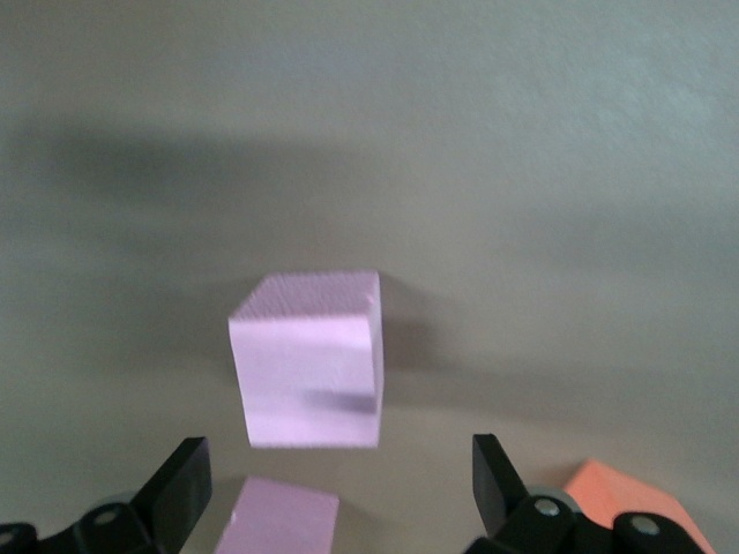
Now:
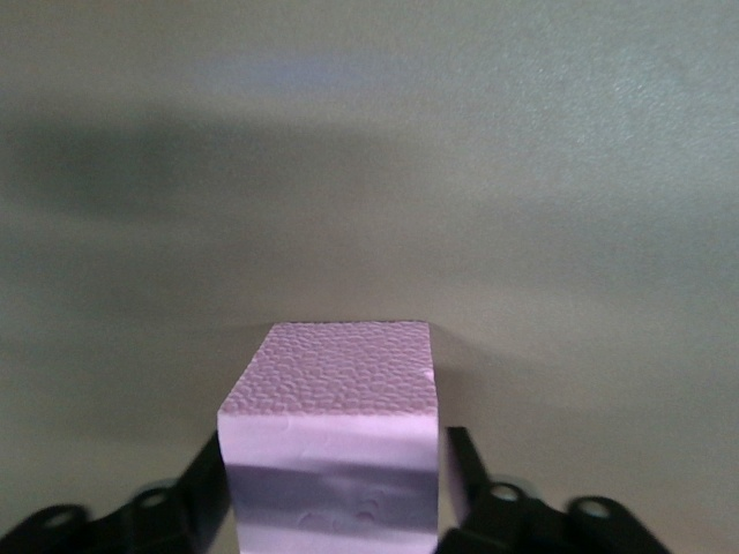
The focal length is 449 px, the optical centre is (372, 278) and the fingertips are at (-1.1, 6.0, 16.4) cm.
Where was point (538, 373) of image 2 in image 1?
[463, 310]
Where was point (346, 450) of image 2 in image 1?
[312, 342]
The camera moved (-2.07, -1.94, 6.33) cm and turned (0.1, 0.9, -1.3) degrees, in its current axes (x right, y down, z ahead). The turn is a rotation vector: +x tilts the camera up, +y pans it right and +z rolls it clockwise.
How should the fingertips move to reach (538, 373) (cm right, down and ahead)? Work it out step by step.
In image 1: (463, 310)
Lens distortion: small
Corrected for the turn = (463, 310) rotated by (-0.1, -0.9, 1.3) degrees = (455, 313)
Parallax in x = 455 - 538 = -83 px
Pixels from centre = 455 - 372 = 83 px
Depth = (focal length * move right - pixels from centre * move ahead) / parallax = (449 * (-2.07) - 83 * 6.33) / (-83) = (-929.43 - 525.39) / (-83) = -1454.82 / (-83) = 17.5 cm
Right of the camera = (x - centre x) * depth / focal length = (538 - 372) * 17.5 / 449 = 6.5 cm
Down from the camera = (y - centre y) * depth / focal length = (373 - 278) * 17.5 / 449 = 3.7 cm
From the fingertips = (right, down, depth) - fingertips = (6.5, 3.7, 17.5) - (-1.1, 6.0, 16.4) = (7.6, -2.3, 1.1) cm
If I closed now, would that point be between the fingertips? no
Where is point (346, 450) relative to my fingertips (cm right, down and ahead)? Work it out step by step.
In image 1: (312, 342)
Lens distortion: small
Corrected for the turn = (312, 342) rotated by (-0.1, -0.9, 1.3) degrees = (303, 341)
Parallax in y = 341 - 450 = -109 px
Pixels from centre = 341 - 278 = 63 px
Depth = (focal length * move down - pixels from centre * move ahead) / parallax = (449 * (-1.94) - 63 * 6.33) / (-109) = (-871.06 - 398.79) / (-109) = -1269.85 / (-109) = 11.6 cm
Right of the camera = (x - centre x) * depth / focal length = (346 - 372) * 11.6 / 449 = -0.7 cm
Down from the camera = (y - centre y) * depth / focal length = (450 - 278) * 11.6 / 449 = 4.4 cm
From the fingertips = (right, down, depth) - fingertips = (-0.7, 4.4, 11.6) - (-1.1, 6.0, 16.4) = (0.4, -1.6, -4.8) cm
If I closed now, would that point be between the fingertips? no
